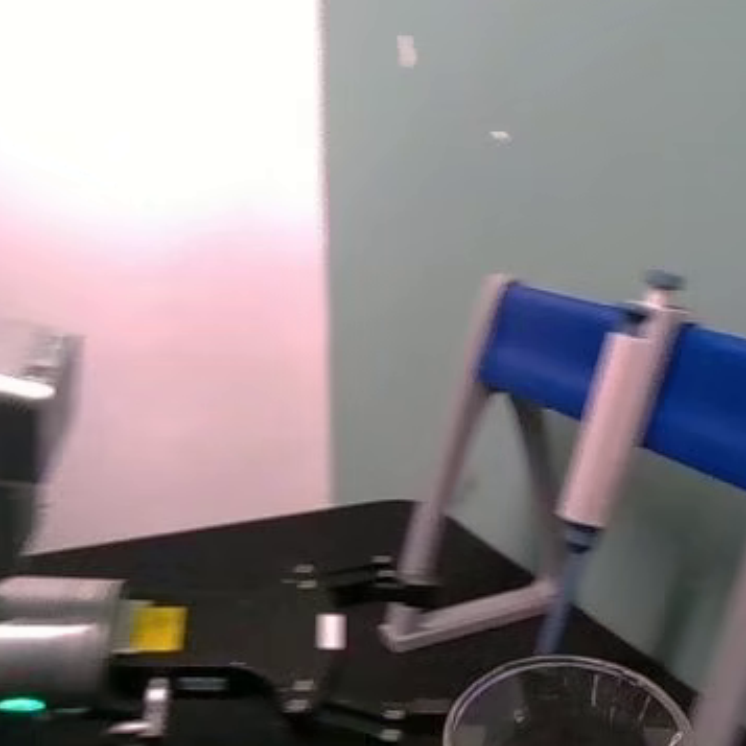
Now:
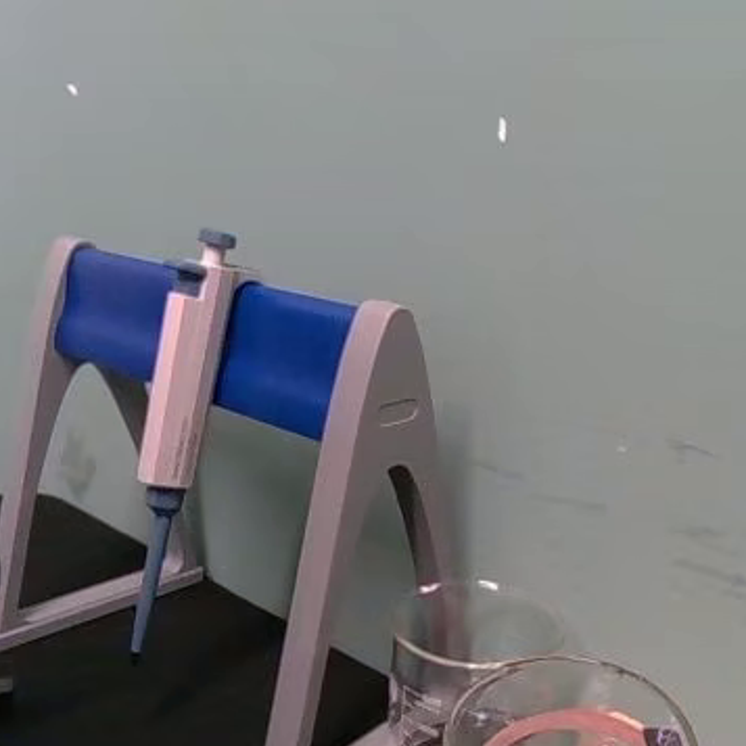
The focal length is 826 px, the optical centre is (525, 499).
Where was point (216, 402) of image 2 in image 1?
[645, 443]
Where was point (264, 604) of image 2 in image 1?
[633, 642]
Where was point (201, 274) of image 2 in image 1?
[647, 316]
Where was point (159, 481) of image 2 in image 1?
[584, 519]
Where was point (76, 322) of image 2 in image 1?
[503, 355]
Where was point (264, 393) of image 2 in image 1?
[698, 439]
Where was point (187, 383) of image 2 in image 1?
[623, 423]
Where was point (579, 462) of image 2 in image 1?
out of view
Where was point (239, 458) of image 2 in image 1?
[624, 493]
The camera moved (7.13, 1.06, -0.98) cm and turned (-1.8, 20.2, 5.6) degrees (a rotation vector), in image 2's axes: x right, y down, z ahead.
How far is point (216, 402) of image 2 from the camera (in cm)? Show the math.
In image 1: (645, 443)
Lens distortion: small
Without the rotation = (645, 443) rotated by (1.8, -20.2, -5.6) degrees = (343, 419)
Parallax in x = 343 - 216 = 127 px
Pixels from centre = 343 - 525 = -182 px
Depth = (focal length · move right - pixels from centre · move ahead) / parallax = (826 · 7.13 - (-182) · (-0.98)) / 127 = (5889.38 - 178.36) / 127 = 5711.02 / 127 = 45.0 cm
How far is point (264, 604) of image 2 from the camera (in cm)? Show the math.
In image 1: (633, 642)
Lens distortion: small
Without the rotation = (633, 642) rotated by (1.8, -20.2, -5.6) degrees = (351, 620)
Parallax in x = 351 - 264 = 87 px
Pixels from centre = 351 - 525 = -174 px
Depth = (focal length · move right - pixels from centre · move ahead) / parallax = (826 · 7.13 - (-174) · (-0.98)) / 87 = (5889.38 - 170.52) / 87 = 5718.86 / 87 = 65.7 cm
